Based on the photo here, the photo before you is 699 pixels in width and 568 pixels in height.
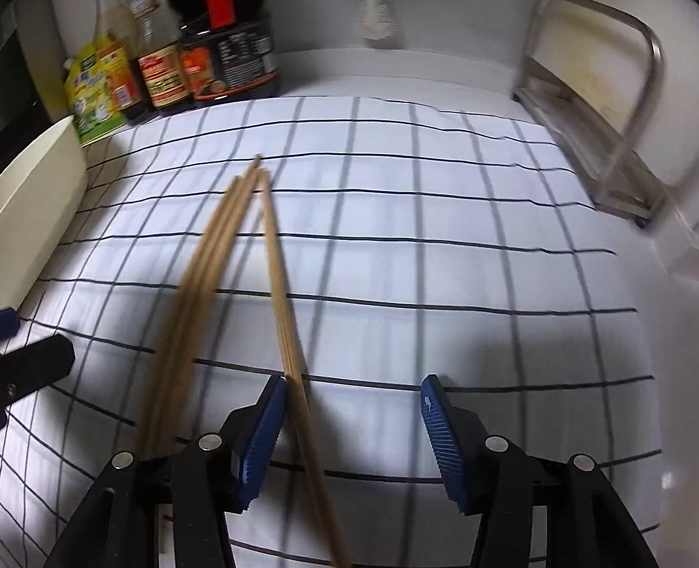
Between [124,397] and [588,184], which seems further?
[588,184]

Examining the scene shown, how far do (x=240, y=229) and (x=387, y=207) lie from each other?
87mm

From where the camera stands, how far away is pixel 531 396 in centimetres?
11.1

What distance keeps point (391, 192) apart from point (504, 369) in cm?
12.1

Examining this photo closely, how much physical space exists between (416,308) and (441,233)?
50 mm

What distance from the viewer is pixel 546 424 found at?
10.2 cm

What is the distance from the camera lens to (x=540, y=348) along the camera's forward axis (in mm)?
122

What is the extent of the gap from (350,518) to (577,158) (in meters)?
0.292

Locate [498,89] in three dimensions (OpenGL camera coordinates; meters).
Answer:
(0.185, 0.251, -0.300)

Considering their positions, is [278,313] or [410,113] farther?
[410,113]

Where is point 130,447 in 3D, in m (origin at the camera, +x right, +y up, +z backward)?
(-0.106, -0.075, -0.105)

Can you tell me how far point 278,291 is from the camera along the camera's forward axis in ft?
0.487

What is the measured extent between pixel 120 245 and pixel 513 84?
1.462 feet

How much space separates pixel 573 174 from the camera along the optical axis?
0.177m

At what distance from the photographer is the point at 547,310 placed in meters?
0.131

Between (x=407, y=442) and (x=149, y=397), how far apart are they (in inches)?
4.74

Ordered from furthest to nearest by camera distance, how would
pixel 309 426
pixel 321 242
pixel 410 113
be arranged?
pixel 410 113 → pixel 321 242 → pixel 309 426

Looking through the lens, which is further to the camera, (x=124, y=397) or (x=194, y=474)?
(x=124, y=397)

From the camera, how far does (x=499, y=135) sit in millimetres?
210

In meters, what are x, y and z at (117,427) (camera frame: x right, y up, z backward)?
(-0.118, -0.068, -0.109)

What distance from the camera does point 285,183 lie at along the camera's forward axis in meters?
0.195

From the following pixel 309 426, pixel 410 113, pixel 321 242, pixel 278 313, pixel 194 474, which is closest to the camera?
pixel 194 474

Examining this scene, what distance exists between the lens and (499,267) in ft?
0.487
